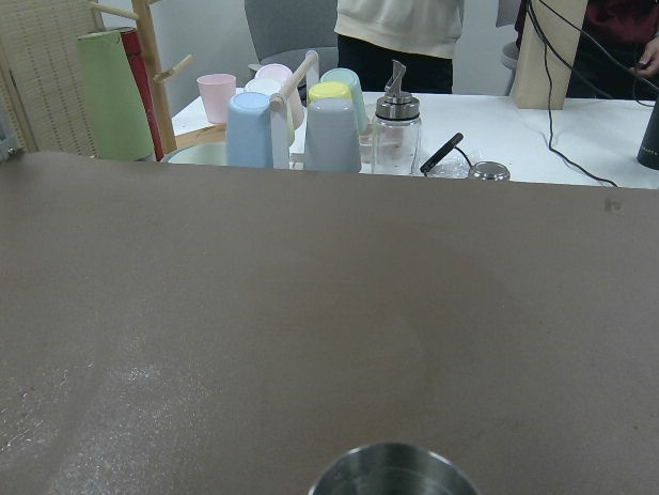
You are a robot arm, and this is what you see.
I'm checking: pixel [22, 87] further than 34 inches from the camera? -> Yes.
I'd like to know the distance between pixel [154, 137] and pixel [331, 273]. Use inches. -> Roughly 17.7 inches.
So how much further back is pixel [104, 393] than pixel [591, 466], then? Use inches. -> Approximately 1.8 inches.
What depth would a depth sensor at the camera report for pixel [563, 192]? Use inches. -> Its depth is about 20.4 inches.
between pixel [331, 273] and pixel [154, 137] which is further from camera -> It would be pixel [154, 137].
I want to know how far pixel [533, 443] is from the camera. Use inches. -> Looks like 10.6 inches.
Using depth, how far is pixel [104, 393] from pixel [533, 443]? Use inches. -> It's about 10.0 inches.
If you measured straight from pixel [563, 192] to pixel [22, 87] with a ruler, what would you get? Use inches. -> roughly 54.5 inches
